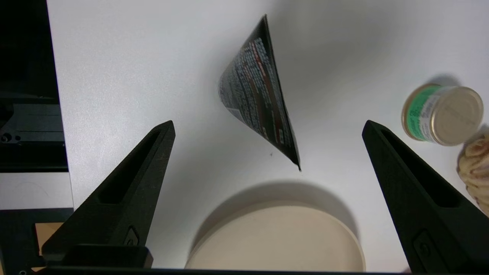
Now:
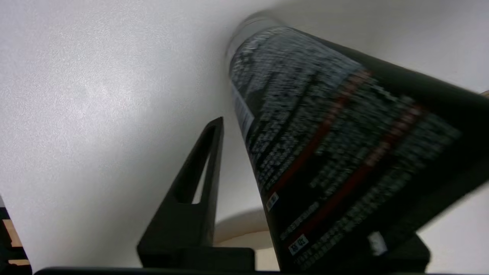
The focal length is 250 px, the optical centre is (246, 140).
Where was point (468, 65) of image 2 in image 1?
[401, 66]
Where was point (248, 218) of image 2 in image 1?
[252, 193]
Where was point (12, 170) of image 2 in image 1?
[77, 147]
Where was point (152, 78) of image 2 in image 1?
[181, 77]
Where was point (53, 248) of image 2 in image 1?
hidden
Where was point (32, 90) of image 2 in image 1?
[102, 86]
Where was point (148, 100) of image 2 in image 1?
[178, 93]
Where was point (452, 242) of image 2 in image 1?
hidden
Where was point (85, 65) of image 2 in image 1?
[138, 68]
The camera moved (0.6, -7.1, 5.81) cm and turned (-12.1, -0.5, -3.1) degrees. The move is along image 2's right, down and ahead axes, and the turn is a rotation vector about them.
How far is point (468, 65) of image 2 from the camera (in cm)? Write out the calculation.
Match in image 1: (401, 66)
Lens distortion: small
Without the rotation = (401, 66) rotated by (12.1, 0.5, 3.1) degrees = (424, 13)
Parallax in y = 13 - 65 = -52 px
Pixels from centre = 13 - 140 = -127 px
Depth = (focal length * move down - pixels from centre * move ahead) / parallax = (250 * (-7.1) - (-127) * 5.81) / (-52) = (-1775 - (-737.87)) / (-52) = -1037.13 / (-52) = 19.9 cm
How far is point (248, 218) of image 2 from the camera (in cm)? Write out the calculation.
Match in image 1: (252, 193)
Lens distortion: small
Without the rotation = (252, 193) rotated by (12.1, 0.5, 3.1) degrees = (253, 140)
Parallax in y = 140 - 218 = -78 px
Pixels from centre = 140 - 140 = 0 px
Depth = (focal length * move down - pixels from centre * move ahead) / parallax = (250 * (-7.1) - 0 * 5.81) / (-78) = (-1775 - 0) / (-78) = -1775 / (-78) = 22.8 cm
